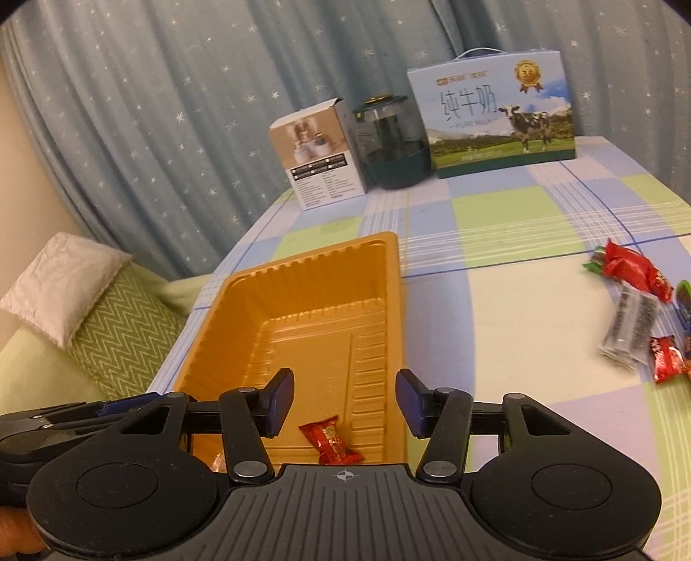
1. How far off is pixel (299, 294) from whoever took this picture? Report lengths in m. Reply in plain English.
It's 0.376 metres away.
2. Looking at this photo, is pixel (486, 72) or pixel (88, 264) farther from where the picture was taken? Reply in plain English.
Pixel (88, 264) is the more distant one.
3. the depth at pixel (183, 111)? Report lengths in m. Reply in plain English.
0.725 metres.
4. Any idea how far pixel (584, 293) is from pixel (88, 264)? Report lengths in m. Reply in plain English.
Straight line: 1.254 metres.
